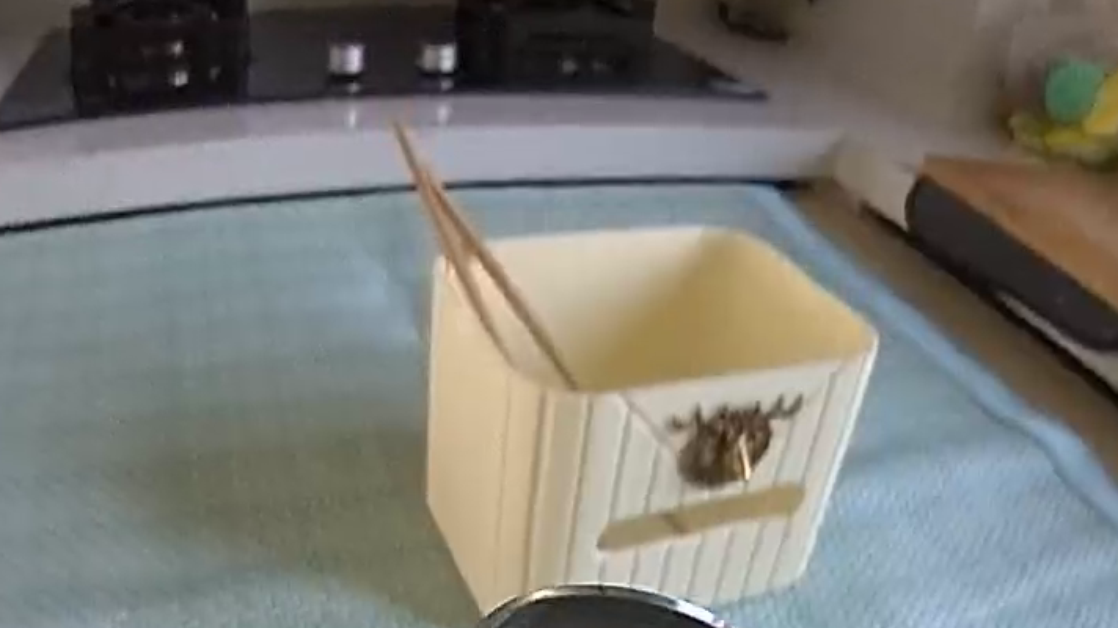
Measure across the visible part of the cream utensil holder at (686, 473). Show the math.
True span ~ 17.8 cm
Opposite edges: (429, 421), (858, 412)
Span in pixels = sqrt((858 - 429)**2 + (421 - 412)**2) = 429 px
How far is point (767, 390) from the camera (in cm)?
35.6
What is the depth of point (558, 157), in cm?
79.1
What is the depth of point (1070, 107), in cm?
92.0
